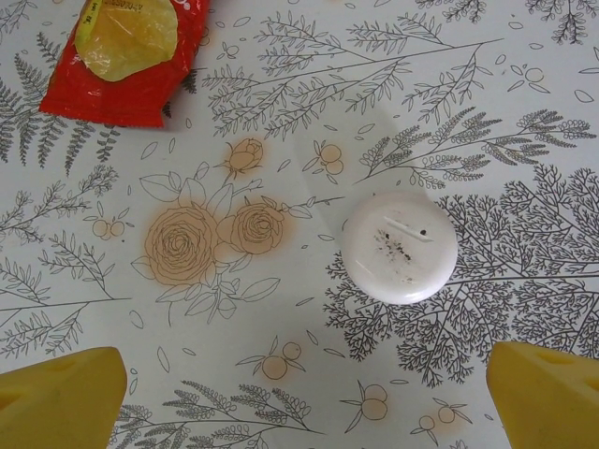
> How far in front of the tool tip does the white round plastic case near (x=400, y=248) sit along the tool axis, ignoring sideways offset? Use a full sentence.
In the pointing direction, the distance still to close between the jaws and the white round plastic case near (x=400, y=248) is 2.5 in.
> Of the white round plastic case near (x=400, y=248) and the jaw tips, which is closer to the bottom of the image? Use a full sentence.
The jaw tips are nearer the bottom of the image than the white round plastic case near (x=400, y=248).
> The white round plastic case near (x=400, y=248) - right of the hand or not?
yes
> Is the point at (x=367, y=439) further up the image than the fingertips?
No.
